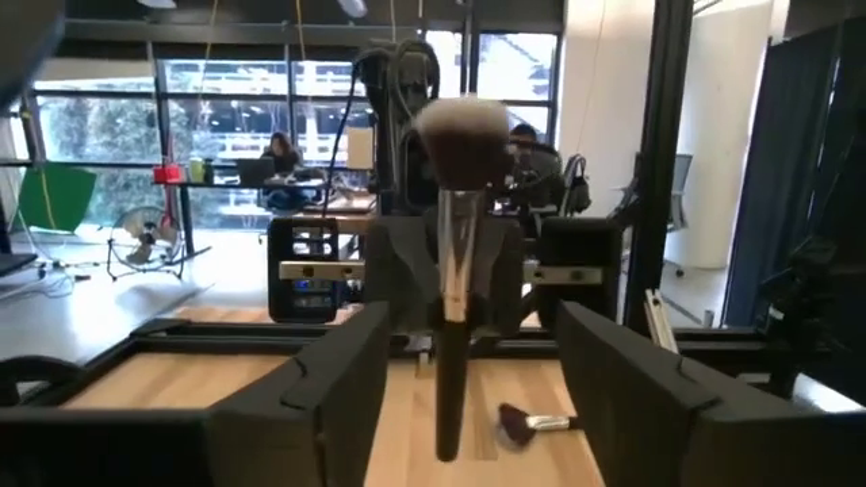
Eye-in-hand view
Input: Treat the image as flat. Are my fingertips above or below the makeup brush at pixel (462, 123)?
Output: below
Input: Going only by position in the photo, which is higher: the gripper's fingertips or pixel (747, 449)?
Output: the gripper's fingertips
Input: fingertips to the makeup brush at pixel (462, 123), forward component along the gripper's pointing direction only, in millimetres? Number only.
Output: 46
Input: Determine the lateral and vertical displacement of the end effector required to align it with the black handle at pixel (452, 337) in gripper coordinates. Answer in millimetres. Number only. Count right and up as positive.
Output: (-4, -30)
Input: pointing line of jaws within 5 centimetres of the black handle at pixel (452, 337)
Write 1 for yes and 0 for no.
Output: 1
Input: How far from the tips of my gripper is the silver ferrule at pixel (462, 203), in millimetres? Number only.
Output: 59
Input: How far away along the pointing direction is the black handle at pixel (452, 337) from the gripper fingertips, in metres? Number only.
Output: 0.043
